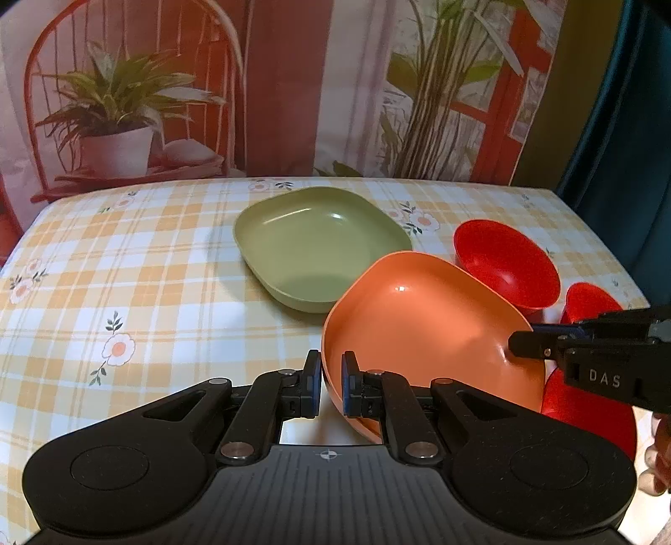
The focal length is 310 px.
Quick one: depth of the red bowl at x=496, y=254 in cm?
30.4 cm.
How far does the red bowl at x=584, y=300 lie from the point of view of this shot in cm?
25.1 cm.
